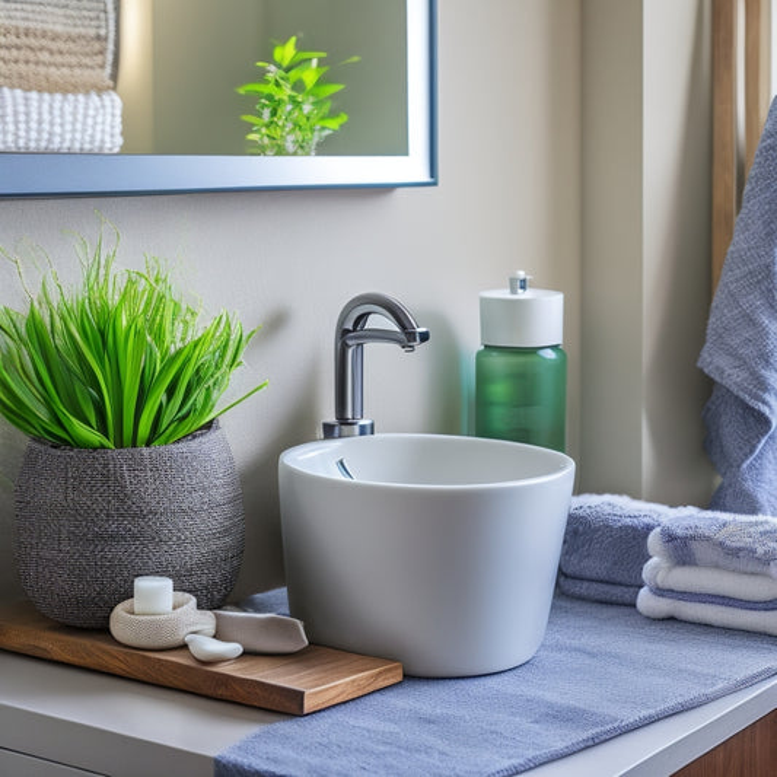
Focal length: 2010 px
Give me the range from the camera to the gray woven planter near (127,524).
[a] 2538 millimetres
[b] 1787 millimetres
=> [b] 1787 millimetres
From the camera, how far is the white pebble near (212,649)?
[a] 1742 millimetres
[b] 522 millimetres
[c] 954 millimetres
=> [a] 1742 millimetres
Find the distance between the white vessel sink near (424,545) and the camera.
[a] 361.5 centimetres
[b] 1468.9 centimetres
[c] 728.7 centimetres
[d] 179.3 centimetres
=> [d] 179.3 centimetres
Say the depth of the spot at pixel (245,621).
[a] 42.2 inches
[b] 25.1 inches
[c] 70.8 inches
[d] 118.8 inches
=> [c] 70.8 inches
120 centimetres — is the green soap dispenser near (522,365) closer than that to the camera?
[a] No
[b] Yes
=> [a] No
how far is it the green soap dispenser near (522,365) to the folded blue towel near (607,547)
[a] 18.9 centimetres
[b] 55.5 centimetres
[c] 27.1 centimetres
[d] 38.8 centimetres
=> [c] 27.1 centimetres
